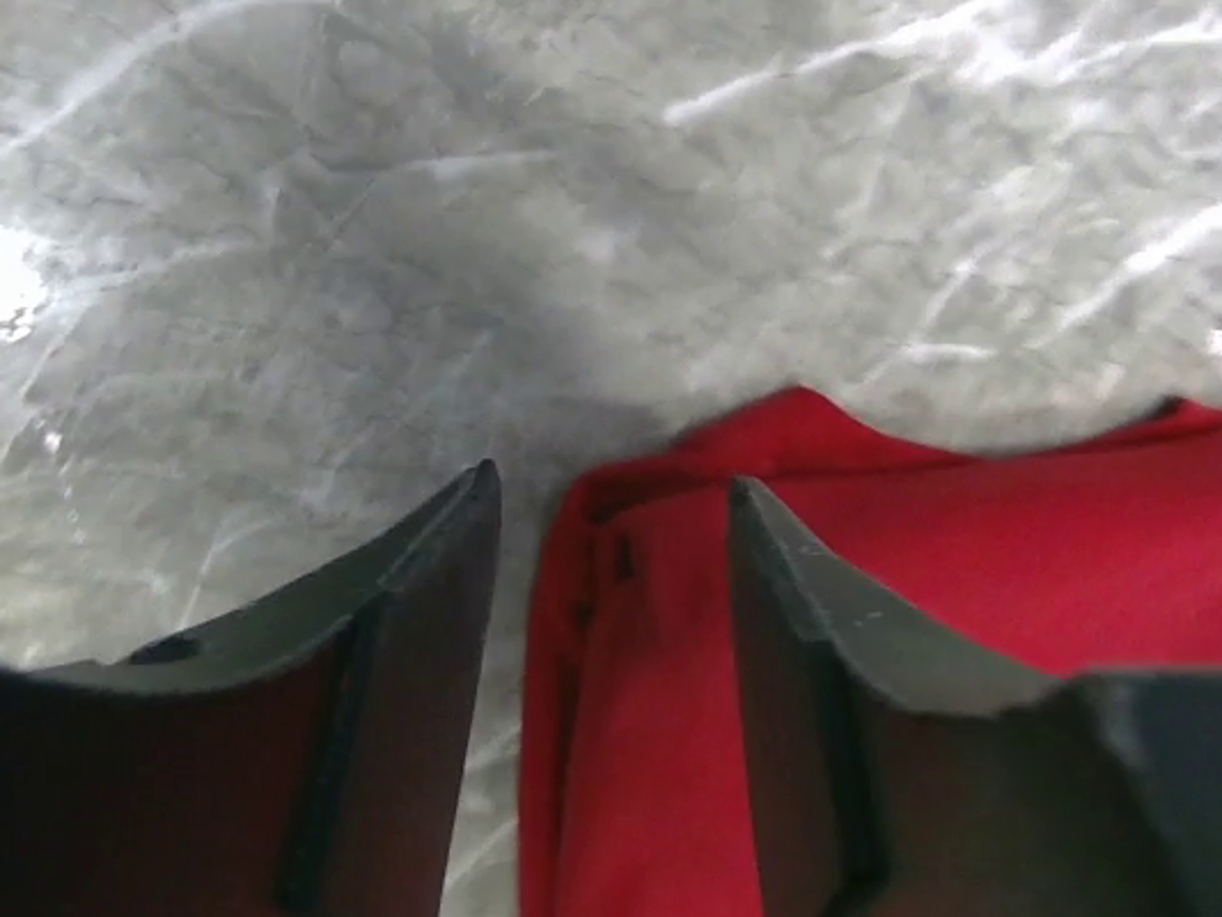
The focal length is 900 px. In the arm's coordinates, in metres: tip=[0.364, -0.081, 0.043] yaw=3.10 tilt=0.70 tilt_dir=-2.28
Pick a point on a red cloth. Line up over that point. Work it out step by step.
Red cloth: pixel (1179, 539)
Where the gripper would land: (544, 426)
Error right in the picture ≈ 0.157 m
Error up in the picture ≈ -0.046 m
Picture right, in the arm's axes = (cos(yaw), sin(yaw)) = (cos(3.10), sin(3.10)) = (-0.999, 0.042)
Picture up, in the arm's axes = (-sin(yaw), cos(yaw)) = (-0.042, -0.999)
Move = error right × picture right + error up × picture up = 0.157 × (-0.999, 0.042) + (-0.046) × (-0.042, -0.999) = (-0.155, 0.053) m
New position = tip + move = (0.364, -0.081) + (-0.155, 0.053) = (0.209, -0.028) m
Distance to move = √((-0.155)² + 0.053²) = 0.164 m
Lined up already (within 0.02 m)? 0.164 ≥ 0.02, so no
